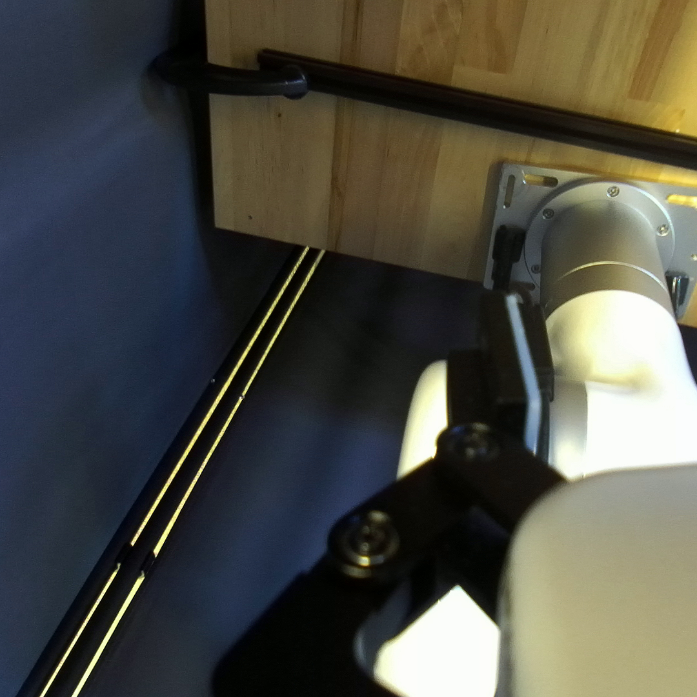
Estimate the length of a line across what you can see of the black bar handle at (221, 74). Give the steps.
Physical size ≈ 12.4 cm
Edges: (151, 65), (308, 86)
Apparent size = √((308 − 151)² + (86 − 65)²) = 158 px
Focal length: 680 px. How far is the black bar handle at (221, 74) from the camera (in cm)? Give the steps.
Distance = focal length × physical size ÷ apparent size = 680 × 12.4 ÷ 158 = 53.4 cm
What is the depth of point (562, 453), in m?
0.34
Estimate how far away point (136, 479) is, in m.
0.66
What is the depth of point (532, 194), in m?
0.58
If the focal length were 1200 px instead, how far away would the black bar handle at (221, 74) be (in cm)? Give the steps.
Distance = focal length × physical size ÷ apparent size = 1200 × 12.4 ÷ 158 = 94.2 cm
